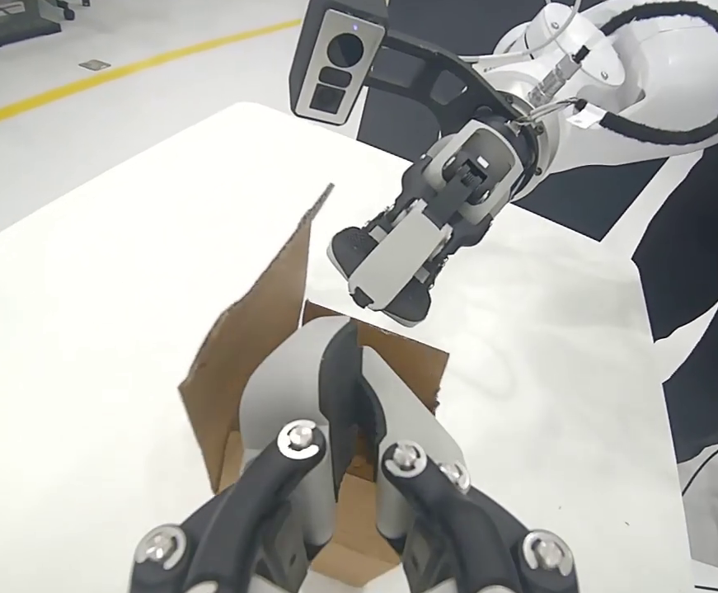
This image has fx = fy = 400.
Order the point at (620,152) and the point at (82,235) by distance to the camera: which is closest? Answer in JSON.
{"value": "point at (620,152)"}
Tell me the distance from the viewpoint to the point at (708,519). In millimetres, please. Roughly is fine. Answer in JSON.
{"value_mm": 1053}
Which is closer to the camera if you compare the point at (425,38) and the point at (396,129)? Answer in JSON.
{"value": "point at (425,38)"}
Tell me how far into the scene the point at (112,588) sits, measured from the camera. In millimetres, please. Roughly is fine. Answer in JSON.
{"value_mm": 174}
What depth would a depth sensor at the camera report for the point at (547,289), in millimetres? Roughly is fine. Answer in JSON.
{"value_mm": 441}
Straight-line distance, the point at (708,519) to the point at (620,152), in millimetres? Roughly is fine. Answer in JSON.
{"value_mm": 1386}
